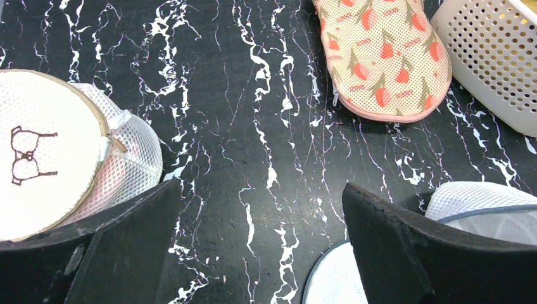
the lid seen at 54,142 vs the cream slotted plastic basket seen at 486,28 closer to fingers: lid
